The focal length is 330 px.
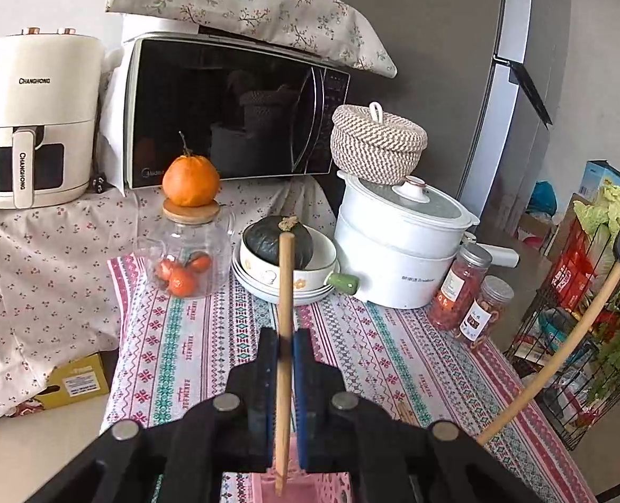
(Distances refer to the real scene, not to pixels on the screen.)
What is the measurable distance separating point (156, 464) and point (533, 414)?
1.680 ft

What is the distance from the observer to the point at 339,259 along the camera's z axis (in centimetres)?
54.2

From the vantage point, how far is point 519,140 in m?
0.664

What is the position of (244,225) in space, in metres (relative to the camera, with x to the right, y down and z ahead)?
(-0.140, -0.056, 0.687)

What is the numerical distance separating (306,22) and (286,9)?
0.056 meters

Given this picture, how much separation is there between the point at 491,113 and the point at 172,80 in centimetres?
62.0

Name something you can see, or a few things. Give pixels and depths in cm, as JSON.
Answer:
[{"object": "wooden chopstick", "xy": [284, 325], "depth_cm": 12.5}, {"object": "microwave", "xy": [235, 113], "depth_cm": 51.3}, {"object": "dark squash", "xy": [263, 244], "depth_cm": 44.9}, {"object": "white pot", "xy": [400, 246], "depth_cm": 46.2}]

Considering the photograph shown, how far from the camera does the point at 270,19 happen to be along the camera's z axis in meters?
0.427

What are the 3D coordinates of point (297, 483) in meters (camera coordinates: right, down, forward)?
(-0.007, 0.212, 0.243)

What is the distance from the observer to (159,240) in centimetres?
40.6

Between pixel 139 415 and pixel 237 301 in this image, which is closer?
pixel 139 415

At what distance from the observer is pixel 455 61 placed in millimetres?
599

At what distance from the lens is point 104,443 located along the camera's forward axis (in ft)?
0.181

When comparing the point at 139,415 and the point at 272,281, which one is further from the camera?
the point at 272,281

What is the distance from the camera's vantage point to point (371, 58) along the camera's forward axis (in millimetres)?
580

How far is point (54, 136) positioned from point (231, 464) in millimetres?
521

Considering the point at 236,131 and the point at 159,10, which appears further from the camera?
the point at 236,131

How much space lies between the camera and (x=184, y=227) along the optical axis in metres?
0.413
